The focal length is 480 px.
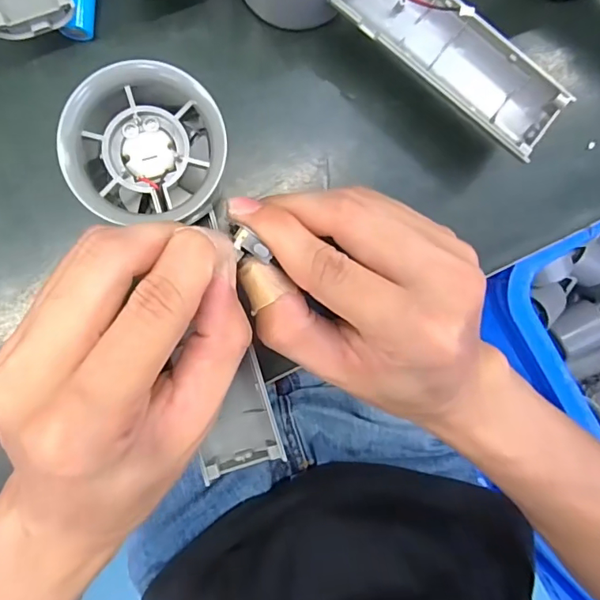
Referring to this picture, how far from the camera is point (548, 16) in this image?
0.805 feet

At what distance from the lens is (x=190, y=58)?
0.212 m

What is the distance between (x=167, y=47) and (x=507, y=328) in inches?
11.48

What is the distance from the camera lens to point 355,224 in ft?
0.543

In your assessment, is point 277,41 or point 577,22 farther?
point 577,22

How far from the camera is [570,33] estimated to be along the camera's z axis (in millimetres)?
248

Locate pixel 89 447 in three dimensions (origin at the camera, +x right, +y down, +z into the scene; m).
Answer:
(-0.055, 0.038, 0.124)

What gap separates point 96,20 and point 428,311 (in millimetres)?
189

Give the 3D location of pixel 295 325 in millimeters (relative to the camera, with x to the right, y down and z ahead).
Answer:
(-3, 9, 176)

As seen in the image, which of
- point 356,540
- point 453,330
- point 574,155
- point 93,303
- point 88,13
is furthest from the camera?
point 356,540

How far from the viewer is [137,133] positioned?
6.67 inches

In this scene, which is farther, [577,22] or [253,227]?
[577,22]

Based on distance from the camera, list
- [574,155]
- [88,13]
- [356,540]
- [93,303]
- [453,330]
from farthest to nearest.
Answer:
[356,540] → [574,155] → [88,13] → [453,330] → [93,303]

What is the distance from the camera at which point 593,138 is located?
0.244 metres

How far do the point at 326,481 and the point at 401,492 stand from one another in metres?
0.052

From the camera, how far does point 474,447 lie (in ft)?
0.766

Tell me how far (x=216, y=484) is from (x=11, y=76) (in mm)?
315

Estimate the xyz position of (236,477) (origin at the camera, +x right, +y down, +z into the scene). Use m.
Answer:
(-0.053, 0.140, 0.393)

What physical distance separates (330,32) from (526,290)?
0.228 m

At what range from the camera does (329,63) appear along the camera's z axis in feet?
0.722

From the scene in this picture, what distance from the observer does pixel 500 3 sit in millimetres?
249

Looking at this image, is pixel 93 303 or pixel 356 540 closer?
pixel 93 303

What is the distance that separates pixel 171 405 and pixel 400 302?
8.3cm
